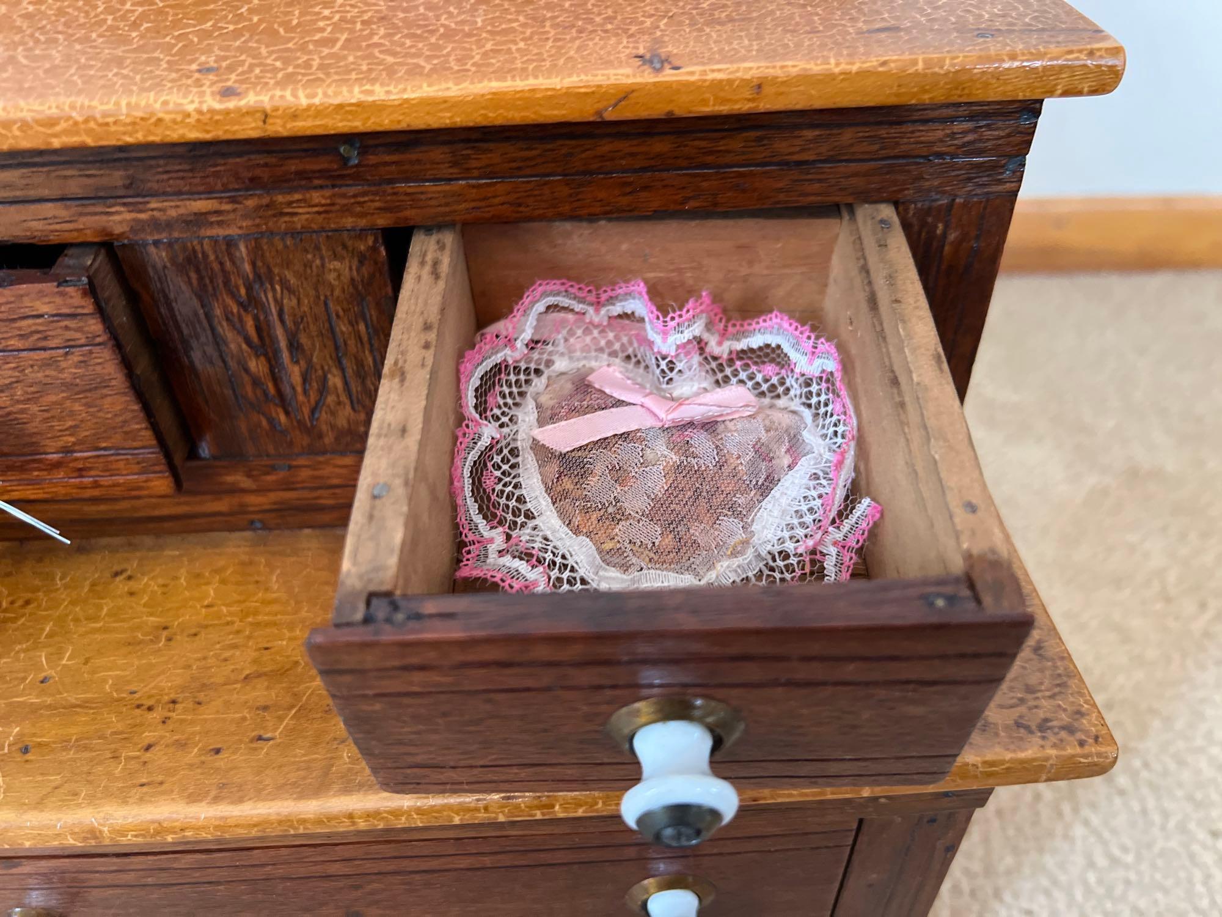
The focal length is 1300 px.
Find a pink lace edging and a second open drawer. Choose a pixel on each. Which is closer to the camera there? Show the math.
Pink lace edging: pixel (662, 331), depth ≈ 32.0 cm
Second open drawer: pixel (676, 644), depth ≈ 22.7 cm
Compare the depths: 22.7 < 32.0
Closer to the camera: second open drawer
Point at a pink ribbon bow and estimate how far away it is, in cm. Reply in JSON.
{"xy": [644, 409], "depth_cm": 30.6}
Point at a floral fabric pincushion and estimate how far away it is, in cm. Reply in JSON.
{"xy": [651, 446], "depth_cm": 30.1}
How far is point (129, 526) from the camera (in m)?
0.347
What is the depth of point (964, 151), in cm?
28.7
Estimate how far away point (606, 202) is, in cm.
29.3
